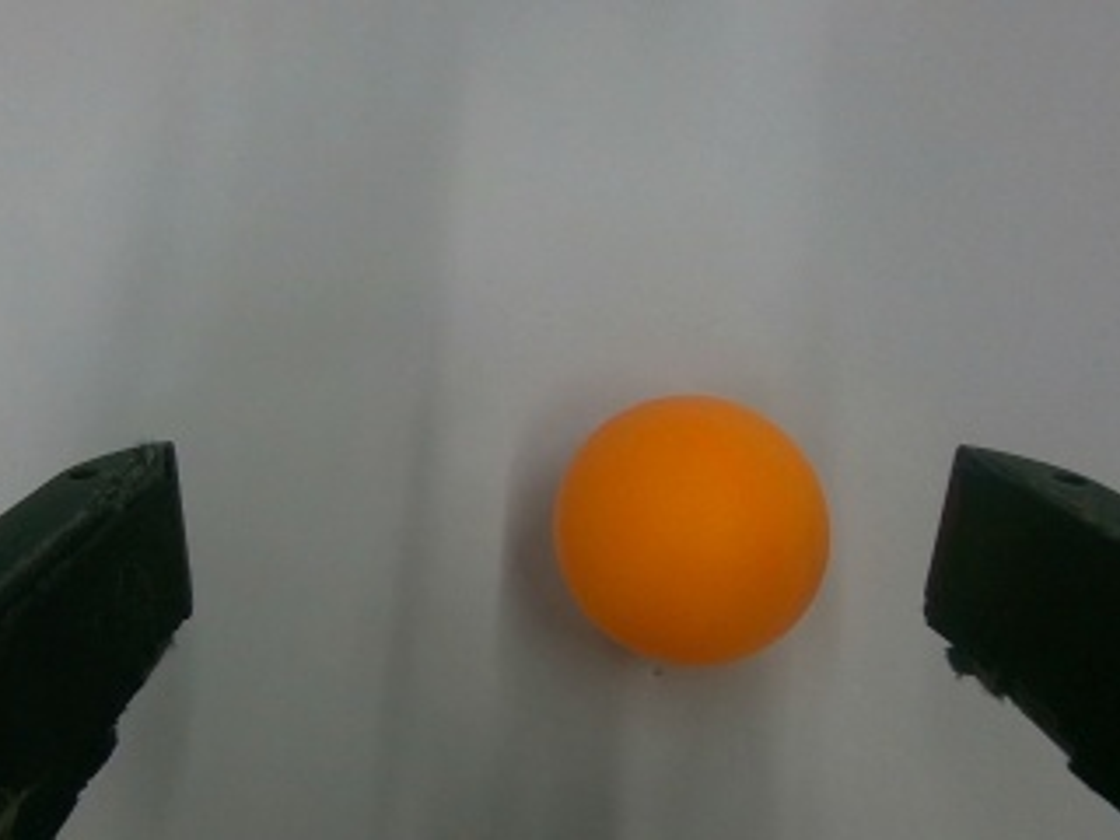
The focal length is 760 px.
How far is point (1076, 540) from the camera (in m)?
0.070
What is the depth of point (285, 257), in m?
0.157
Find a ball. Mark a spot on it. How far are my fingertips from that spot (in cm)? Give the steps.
Where the fingertips would meet: pixel (554, 470), depth ≈ 11.4 cm
Ball: pixel (691, 526), depth ≈ 10.4 cm
Ahead = object depth − fingertip depth = 10.4 − 11.4 = -1.0 cm
Right of the fingertips ≈ 1.8 cm
Down from the fingertips ≈ 0.7 cm
Straight-line distance = √(ahead² + right² + down²) = √((-1.0)² + 1.8² + 0.7²) = 2.2 cm
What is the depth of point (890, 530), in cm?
13.6
